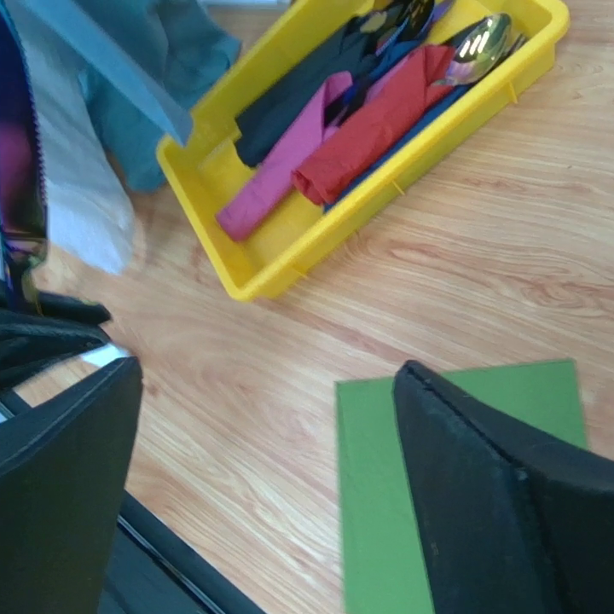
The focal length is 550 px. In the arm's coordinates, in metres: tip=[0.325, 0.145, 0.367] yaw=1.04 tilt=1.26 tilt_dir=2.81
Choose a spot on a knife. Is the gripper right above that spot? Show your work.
Knife: at (12, 154)
Where the gripper would land: (497, 446)
Offset right in the image ≈ -0.085 m
Offset up in the image ≈ 0.079 m
Image right, in the arm's axes = (cos(yaw), sin(yaw)) = (cos(1.04), sin(1.04)) = (0.506, 0.862)
Image up, in the arm's axes = (-sin(yaw), cos(yaw)) = (-0.862, 0.506)
Move = offset right × image right + offset up × image up = -0.085 × (0.506, 0.862) + 0.079 × (-0.862, 0.506) = (-0.111, -0.033) m
New position = tip + move = (0.325, 0.145) + (-0.111, -0.033) = (0.214, 0.112) m
Length of the move = √((-0.111)² + (-0.033)²) = 0.116 m
Lined up (within 0.02 m)? 0.116 ≥ 0.02, so no
